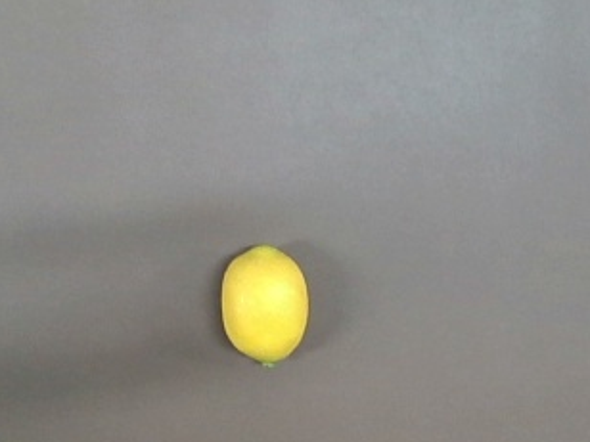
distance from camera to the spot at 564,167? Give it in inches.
21.8 in.

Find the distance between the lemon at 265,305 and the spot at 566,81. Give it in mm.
274 mm.

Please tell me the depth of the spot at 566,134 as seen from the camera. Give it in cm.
55.2 cm.

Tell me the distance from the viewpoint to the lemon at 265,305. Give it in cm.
50.6 cm.

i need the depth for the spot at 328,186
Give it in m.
0.555 m.

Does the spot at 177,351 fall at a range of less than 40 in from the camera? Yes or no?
Yes.

